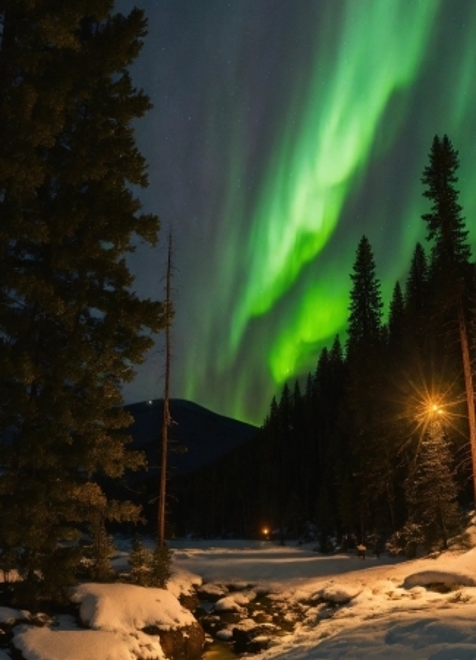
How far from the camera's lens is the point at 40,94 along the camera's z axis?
14967 millimetres

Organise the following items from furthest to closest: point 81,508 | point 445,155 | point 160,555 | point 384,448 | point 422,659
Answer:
point 384,448, point 445,155, point 160,555, point 81,508, point 422,659

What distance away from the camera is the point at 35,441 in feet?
47.2

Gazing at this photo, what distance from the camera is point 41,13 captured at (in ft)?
49.7

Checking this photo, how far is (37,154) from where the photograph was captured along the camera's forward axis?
1589 centimetres

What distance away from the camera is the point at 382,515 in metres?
52.9

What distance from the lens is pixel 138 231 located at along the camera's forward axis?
1707cm

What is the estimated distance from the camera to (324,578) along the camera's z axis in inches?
1126

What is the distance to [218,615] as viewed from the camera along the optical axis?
873 inches

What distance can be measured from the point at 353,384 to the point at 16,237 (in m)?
41.6

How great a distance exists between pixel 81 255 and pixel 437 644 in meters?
11.6

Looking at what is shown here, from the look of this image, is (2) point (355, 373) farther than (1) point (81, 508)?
Yes

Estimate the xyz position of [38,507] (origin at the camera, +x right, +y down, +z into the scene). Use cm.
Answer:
(-428, 374, 1441)

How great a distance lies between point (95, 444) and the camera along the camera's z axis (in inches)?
613

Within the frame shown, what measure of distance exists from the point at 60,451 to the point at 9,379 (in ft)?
6.82

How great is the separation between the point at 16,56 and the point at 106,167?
11.0 feet

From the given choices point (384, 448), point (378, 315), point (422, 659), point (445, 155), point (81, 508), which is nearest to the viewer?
point (422, 659)

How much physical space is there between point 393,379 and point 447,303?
955 inches

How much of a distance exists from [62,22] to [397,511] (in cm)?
4677

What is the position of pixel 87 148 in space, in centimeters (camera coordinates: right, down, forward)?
(-397, -483, 1611)

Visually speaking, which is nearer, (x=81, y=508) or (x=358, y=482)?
(x=81, y=508)

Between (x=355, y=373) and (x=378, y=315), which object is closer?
(x=355, y=373)

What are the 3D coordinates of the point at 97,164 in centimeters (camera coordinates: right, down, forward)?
(-357, -426, 1560)
